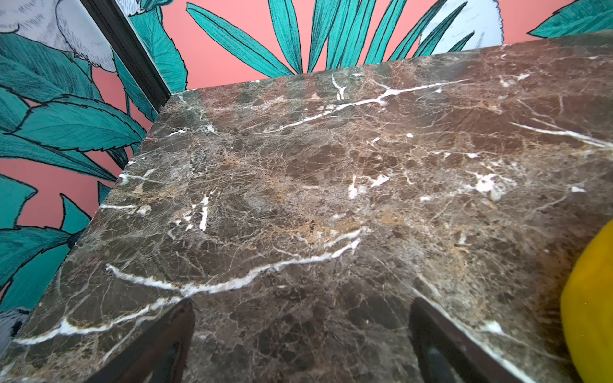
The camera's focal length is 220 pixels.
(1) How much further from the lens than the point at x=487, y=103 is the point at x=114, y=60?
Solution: by 6.8 cm
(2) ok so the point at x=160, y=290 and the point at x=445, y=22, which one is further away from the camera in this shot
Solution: The point at x=445, y=22 is further.
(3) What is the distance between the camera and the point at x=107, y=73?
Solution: Depth: 31.9 cm.
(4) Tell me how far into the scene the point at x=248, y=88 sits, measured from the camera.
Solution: I'd estimate 35.6 cm.
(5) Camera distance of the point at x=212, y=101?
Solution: The camera is 34.7 cm from the point at x=212, y=101.
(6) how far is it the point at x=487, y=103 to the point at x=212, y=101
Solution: Straight line: 37.8 cm.
